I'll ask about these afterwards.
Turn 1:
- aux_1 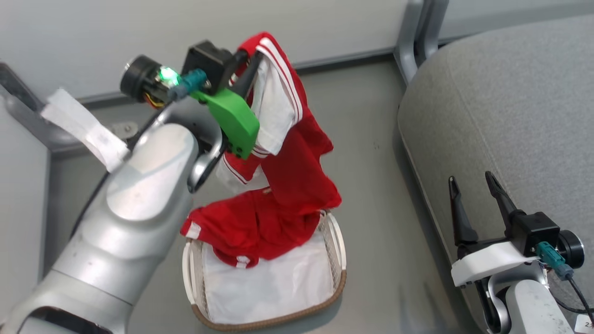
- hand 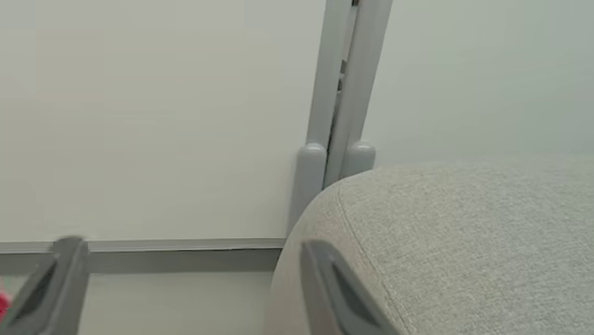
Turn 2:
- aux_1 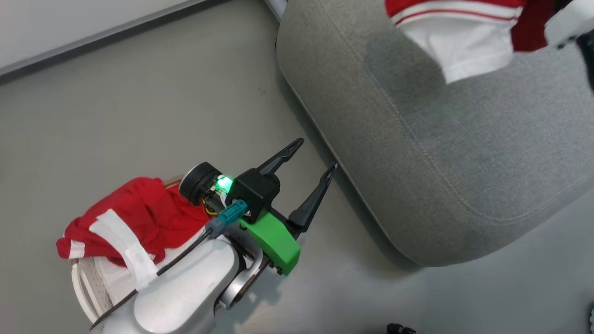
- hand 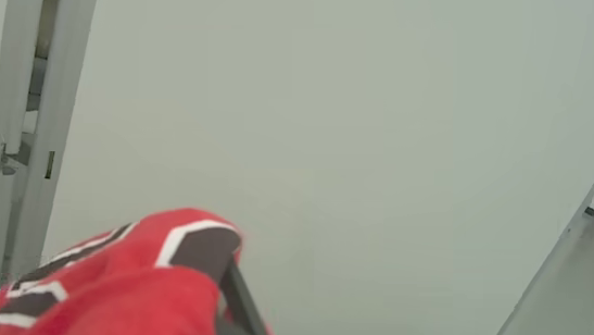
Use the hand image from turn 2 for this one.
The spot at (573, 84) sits 95.5cm from the camera.
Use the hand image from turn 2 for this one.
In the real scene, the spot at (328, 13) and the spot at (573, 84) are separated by 48.1cm, point to point.
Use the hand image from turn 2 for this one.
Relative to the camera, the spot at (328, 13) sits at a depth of 67.9cm.
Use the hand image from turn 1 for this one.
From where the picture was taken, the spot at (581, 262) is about 36.0cm away.
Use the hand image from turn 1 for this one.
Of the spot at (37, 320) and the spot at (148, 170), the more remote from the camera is the spot at (148, 170).
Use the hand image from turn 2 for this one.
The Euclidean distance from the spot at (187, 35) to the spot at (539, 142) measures 64.4cm.
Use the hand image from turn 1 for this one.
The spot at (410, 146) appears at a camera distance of 79.4cm.
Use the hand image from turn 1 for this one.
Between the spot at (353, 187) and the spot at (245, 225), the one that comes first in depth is the spot at (353, 187).
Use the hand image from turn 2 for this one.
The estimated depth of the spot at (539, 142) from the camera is 98.0cm.
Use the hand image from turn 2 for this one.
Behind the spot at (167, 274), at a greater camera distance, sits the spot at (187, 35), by 52.0cm.
